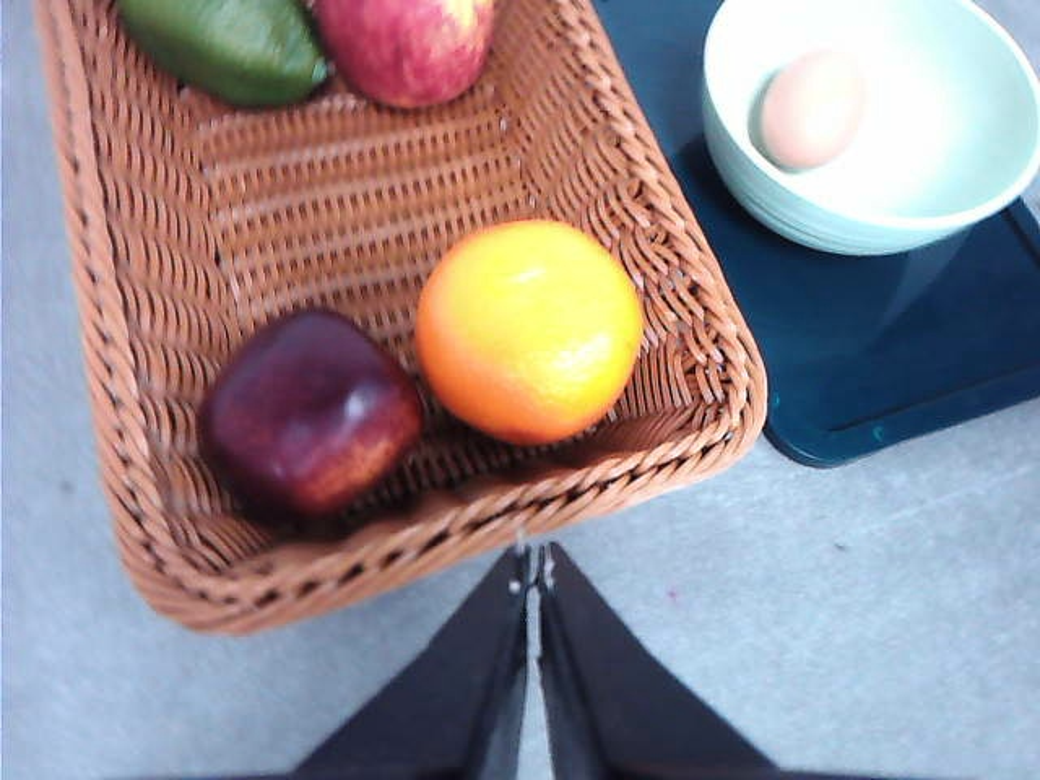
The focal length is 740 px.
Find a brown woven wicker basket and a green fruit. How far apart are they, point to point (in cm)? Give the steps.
Brown woven wicker basket: at (218, 218), depth ≈ 29.8 cm
Green fruit: at (251, 52), depth ≈ 28.5 cm
Gap across the image ≈ 6.3 cm
Depth gap = 29.8 - 28.5 = 1.3 cm
Straight-line distance = √(gap across the image² + depth gap²) = √(6.3² + 1.3²) = 6.4 cm
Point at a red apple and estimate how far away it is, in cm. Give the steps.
Location: (410, 52)
Opposite edges: (330, 53), (486, 53)
Size in the image = 486 - 330 = 156 px
Actual size ≈ 6.2 cm
Distance from the camera = focal length · actual size / size in the image = 740 · 6.2 / 156 = 29.4 cm
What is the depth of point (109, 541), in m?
0.261
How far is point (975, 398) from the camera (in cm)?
30.7
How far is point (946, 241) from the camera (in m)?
0.344
